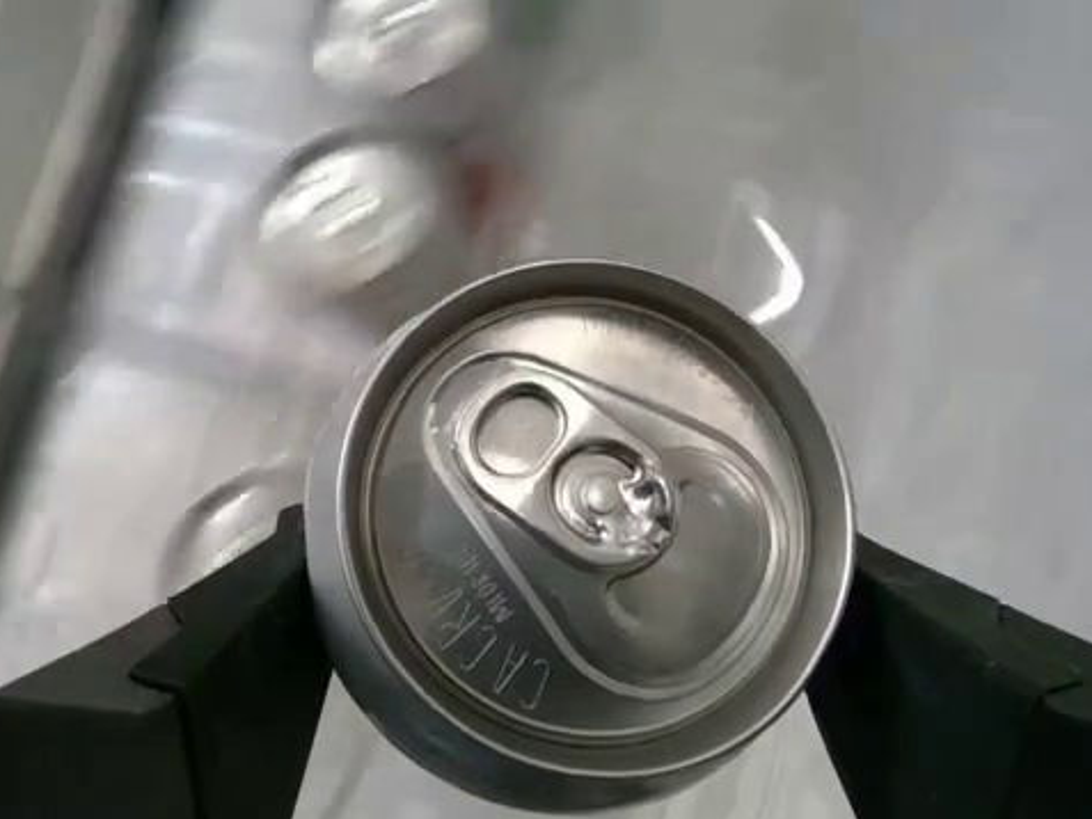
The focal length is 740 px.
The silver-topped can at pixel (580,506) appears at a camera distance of 3.5 in.
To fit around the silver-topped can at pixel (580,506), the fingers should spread 2.6 in.
